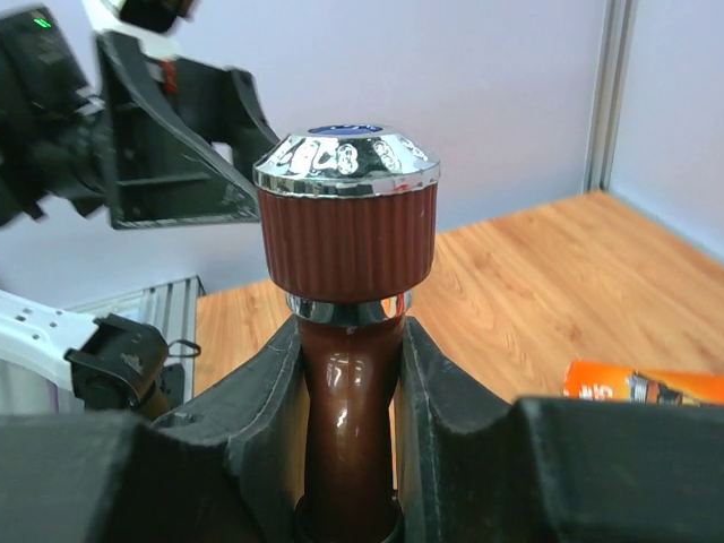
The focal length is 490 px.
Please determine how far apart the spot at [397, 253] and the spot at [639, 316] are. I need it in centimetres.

59.8 cm

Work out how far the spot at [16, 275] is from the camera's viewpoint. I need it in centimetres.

72.7 cm

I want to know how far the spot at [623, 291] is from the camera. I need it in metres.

0.630 m

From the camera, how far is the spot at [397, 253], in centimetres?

9.6 cm

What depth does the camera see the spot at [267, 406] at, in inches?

3.1 in

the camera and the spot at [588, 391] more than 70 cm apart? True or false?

False

